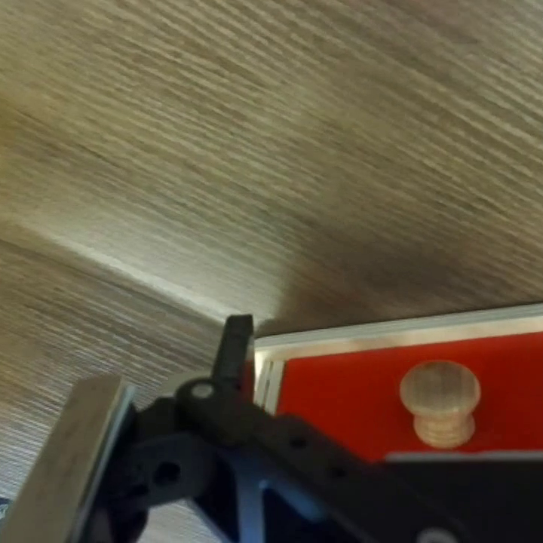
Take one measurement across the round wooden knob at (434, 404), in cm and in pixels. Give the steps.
Actual size ≈ 2.2 cm
Opposite edges: (402, 404), (477, 404)
Size in the image = 477 − 402 = 75 px
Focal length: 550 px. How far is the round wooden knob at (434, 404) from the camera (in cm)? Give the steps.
Depth = focal length × actual size / size in the image = 550 × 2.2 / 75 = 16.1 cm
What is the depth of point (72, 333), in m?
0.25
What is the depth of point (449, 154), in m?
0.19
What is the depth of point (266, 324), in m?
0.23
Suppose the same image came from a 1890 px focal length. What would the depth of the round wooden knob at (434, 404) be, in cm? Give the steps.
Depth = focal length × actual size / size in the image = 1890 × 2.2 / 75 = 55.4 cm
